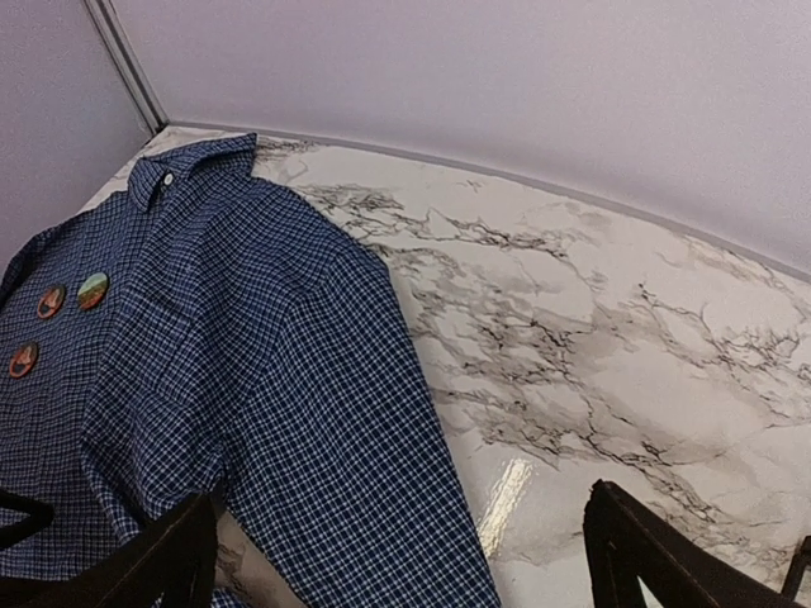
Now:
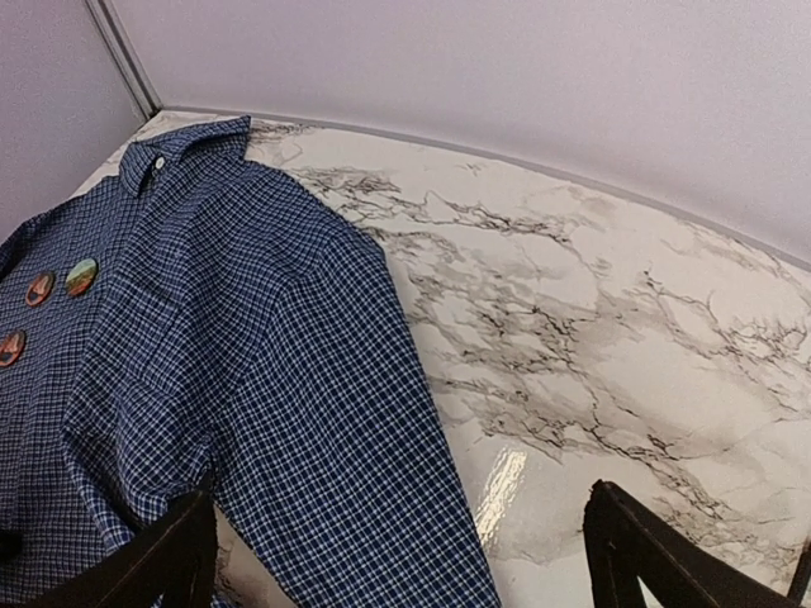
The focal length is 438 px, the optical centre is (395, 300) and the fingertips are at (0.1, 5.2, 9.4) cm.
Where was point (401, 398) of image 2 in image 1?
[405, 409]
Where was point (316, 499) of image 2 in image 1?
[324, 505]
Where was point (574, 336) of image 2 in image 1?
[571, 348]
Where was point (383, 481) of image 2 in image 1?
[388, 488]
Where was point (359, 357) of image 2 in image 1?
[365, 370]
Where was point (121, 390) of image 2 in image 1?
[136, 401]
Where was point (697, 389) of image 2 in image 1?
[690, 397]
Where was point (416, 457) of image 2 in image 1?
[419, 465]
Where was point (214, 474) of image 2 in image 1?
[227, 481]
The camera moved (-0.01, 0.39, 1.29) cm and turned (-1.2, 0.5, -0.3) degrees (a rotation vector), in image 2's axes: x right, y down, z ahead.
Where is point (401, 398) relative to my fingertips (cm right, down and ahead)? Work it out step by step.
In image 1: (405, 409)
Lens distortion: small
Corrected for the turn = (405, 409) rotated by (1.2, -0.5, 0.3) degrees = (401, 399)
Parallax in y = 399 - 398 = 1 px, too small to triangulate
Depth by eye ≈ 23.4 cm
Right of the camera = (x - centre x) × depth / focal length = (401 - 395) × 23.4 / 438 = 0.3 cm
Down from the camera = (y - centre y) × depth / focal length = (398 - 300) × 23.4 / 438 = 5.2 cm
From the fingertips = (right, down, depth) - fingertips = (0.3, 5.2, 23.4) - (0.1, 5.2, 9.4) = (0.2, 0.0, 14.0) cm
Between the fingers? no
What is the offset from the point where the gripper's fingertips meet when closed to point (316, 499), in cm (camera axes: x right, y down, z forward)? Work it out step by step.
In image 1: (324, 505)
Lens distortion: too large to triangulate
Depth by eye ≈ 21.6 cm
Right of the camera ≈ -4.3 cm
Down from the camera ≈ 10.7 cm
From the fingertips = (right, down, depth) - fingertips = (-4.3, 10.7, 21.6) - (0.1, 5.2, 9.4) = (-4.4, 5.5, 12.2) cm
Between the fingers? no
